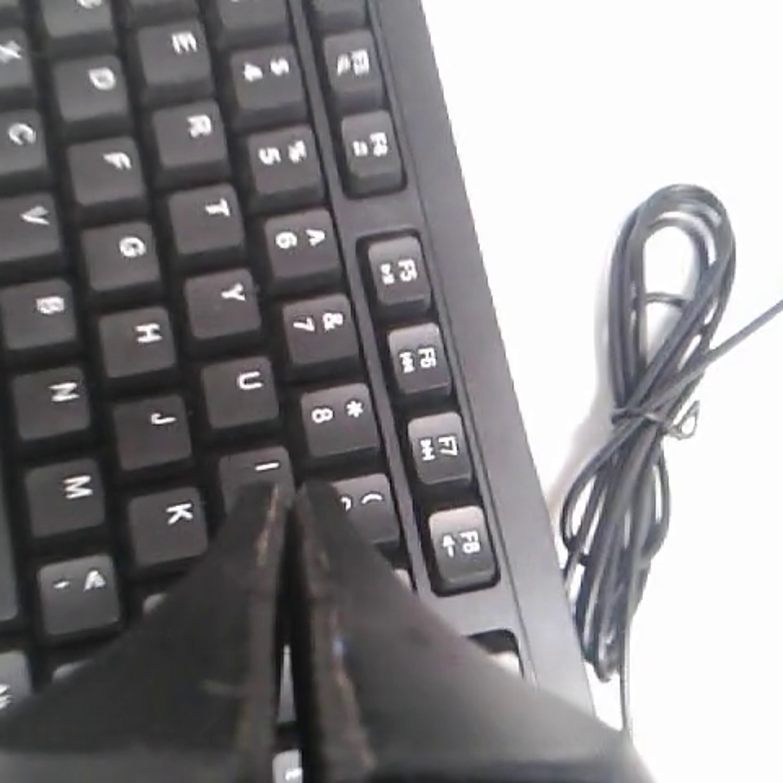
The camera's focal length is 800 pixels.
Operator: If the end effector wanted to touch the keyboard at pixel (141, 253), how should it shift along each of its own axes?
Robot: Left by 3.0 cm, up by 3.5 cm, forward by 6.7 cm
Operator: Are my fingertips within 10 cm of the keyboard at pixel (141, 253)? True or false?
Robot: True
